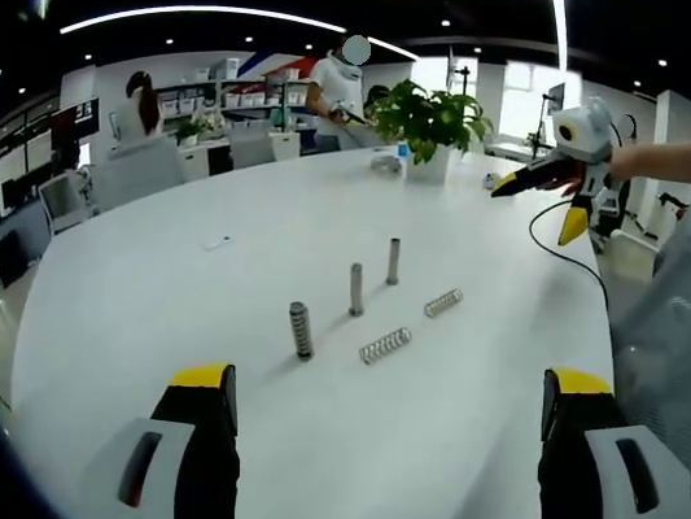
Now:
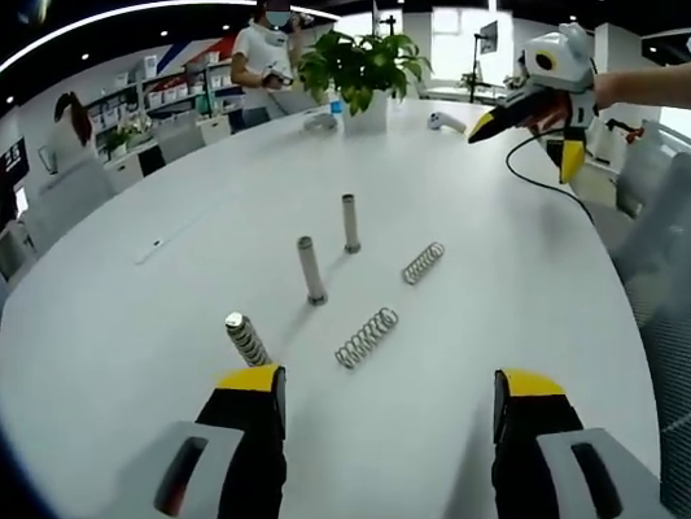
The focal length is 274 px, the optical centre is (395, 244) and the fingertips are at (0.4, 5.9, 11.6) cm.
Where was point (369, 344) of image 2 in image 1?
[386, 350]
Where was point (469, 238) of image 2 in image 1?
[489, 290]
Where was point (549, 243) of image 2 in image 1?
[555, 305]
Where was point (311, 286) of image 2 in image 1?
[354, 301]
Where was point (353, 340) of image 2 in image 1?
[375, 344]
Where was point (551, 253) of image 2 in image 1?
[555, 315]
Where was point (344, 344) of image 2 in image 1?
[367, 345]
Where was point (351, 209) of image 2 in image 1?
[396, 250]
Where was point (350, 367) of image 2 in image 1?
[369, 364]
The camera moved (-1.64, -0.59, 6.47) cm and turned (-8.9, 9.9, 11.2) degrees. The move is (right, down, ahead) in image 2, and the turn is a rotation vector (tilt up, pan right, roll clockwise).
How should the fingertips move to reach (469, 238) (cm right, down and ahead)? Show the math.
Same point in image 1: (489, 290)
Lens distortion: too large to triangulate
Estimated depth ≈ 28.9 cm
Right of the camera ≈ 8.0 cm
Down from the camera ≈ -0.7 cm
Offset = (right, down, depth) - fingertips = (8.0, -0.7, 28.9) - (0.4, 5.9, 11.6) = (7.6, -6.6, 17.3) cm
If I closed now, would that point be between the fingertips? no
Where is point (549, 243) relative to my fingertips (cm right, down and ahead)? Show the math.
Same point in image 1: (555, 305)
Lens distortion: too large to triangulate
Estimated depth ≈ 28.0 cm
Right of the camera ≈ 17.6 cm
Down from the camera ≈ -0.2 cm
Offset = (right, down, depth) - fingertips = (17.6, -0.2, 28.0) - (0.4, 5.9, 11.6) = (17.2, -6.1, 16.4) cm
If I closed now, would that point be between the fingertips? no
